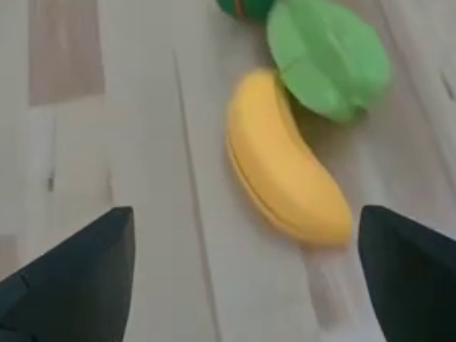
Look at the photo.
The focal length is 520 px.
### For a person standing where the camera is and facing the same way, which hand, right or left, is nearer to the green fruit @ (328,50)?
right

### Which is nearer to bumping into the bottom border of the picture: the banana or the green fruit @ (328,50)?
the banana

